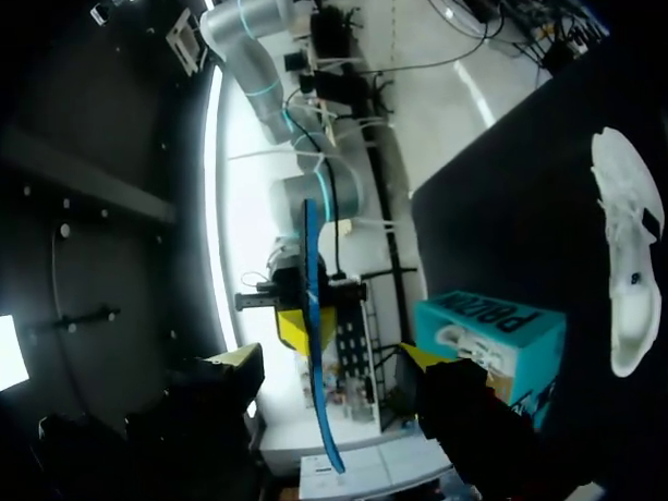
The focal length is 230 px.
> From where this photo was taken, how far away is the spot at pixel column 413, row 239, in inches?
104.9
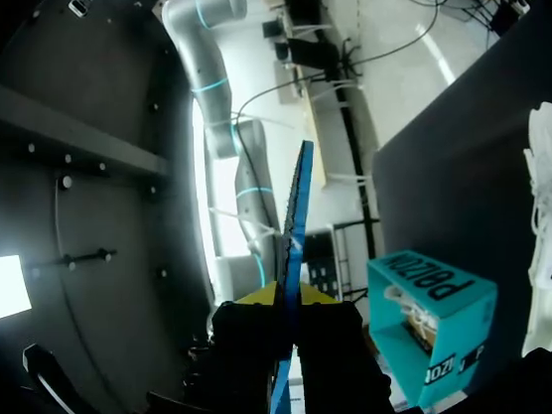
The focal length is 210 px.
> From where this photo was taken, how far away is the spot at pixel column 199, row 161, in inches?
117.7
